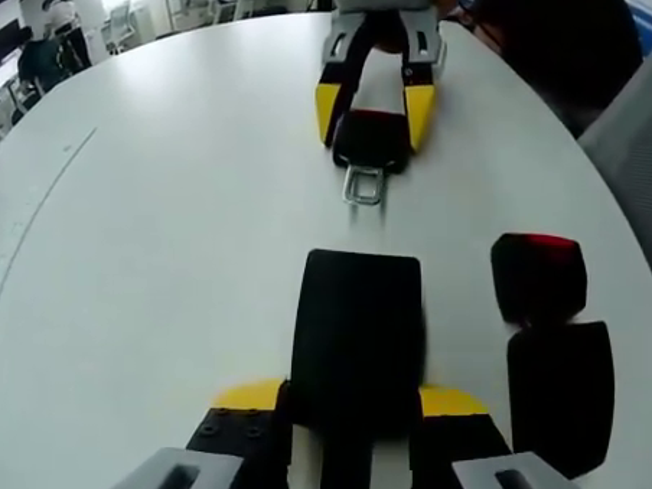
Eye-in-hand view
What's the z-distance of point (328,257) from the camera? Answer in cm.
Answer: About 12.5 centimeters
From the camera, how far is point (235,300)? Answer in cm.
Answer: About 15.0 centimeters
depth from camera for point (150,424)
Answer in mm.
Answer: About 112 millimeters
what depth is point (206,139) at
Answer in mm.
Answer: About 234 millimeters
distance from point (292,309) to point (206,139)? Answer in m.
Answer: About 0.171 meters
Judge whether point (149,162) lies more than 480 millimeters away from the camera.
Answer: No
